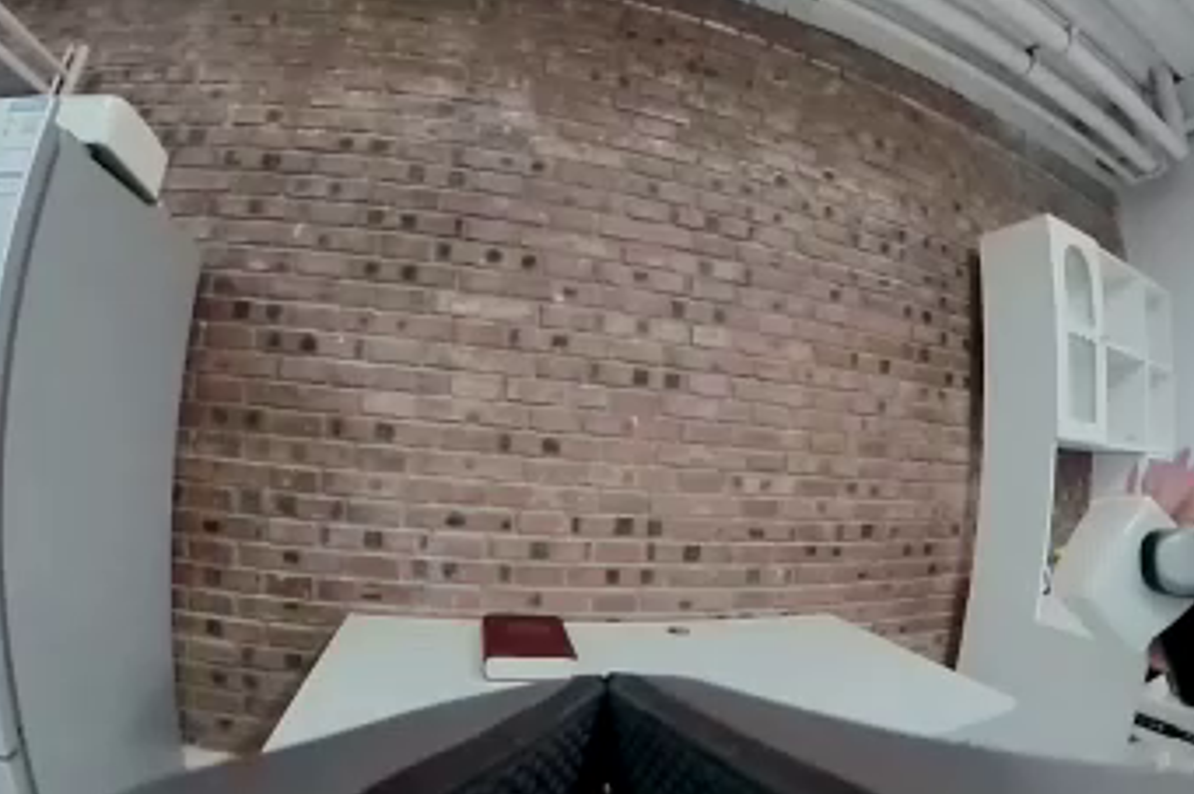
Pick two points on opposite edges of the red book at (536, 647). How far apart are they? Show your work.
Physical size: about 15.7 cm
Opposite edges: (484, 647), (572, 647)
Size in pixels = 572 - 484 = 88 px
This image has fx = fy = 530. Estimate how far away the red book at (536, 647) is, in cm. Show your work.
Distance = focal length * physical size / size in pixels = 530 * 15.7 / 88 = 94.6 cm
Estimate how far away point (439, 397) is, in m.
1.119
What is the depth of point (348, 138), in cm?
107.2
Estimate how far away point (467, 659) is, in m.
0.907
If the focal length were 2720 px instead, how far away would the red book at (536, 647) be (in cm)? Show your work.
Distance = focal length * physical size / size in pixels = 2720 * 15.7 / 88 = 485.3 cm
